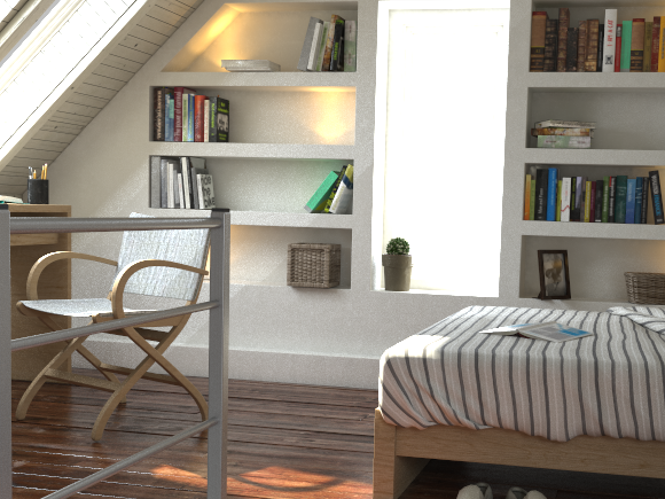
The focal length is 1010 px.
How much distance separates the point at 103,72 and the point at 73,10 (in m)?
0.34

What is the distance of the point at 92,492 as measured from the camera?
2.91 metres

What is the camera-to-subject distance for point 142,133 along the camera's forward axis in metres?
5.02

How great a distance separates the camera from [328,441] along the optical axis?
3.58 meters

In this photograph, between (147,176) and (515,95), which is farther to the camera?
(147,176)

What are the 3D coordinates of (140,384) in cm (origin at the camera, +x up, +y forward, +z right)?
(-62, 463, -87)

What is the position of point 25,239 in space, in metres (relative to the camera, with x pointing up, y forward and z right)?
(0.04, 4.38, -1.29)

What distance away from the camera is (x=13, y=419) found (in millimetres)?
3862

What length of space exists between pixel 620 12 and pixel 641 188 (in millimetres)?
821

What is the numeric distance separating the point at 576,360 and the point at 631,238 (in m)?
1.87

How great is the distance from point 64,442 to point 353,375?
5.04 ft

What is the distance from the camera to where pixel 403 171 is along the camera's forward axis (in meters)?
4.94

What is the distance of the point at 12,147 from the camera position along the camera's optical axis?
4.68m

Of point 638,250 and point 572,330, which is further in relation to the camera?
point 638,250

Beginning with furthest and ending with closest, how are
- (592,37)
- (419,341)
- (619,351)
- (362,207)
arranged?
(362,207) → (592,37) → (419,341) → (619,351)

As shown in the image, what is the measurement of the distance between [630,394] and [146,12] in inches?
113

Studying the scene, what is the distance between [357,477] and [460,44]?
2.55 m

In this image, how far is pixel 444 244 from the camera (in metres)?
4.97

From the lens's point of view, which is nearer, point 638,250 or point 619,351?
point 619,351

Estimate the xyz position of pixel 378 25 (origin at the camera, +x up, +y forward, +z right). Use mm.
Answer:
(1019, 4678, 217)

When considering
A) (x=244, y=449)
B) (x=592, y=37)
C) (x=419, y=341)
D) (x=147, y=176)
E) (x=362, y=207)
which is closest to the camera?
(x=419, y=341)

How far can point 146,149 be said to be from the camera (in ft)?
16.5

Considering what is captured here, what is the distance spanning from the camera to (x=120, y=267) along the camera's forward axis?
414cm
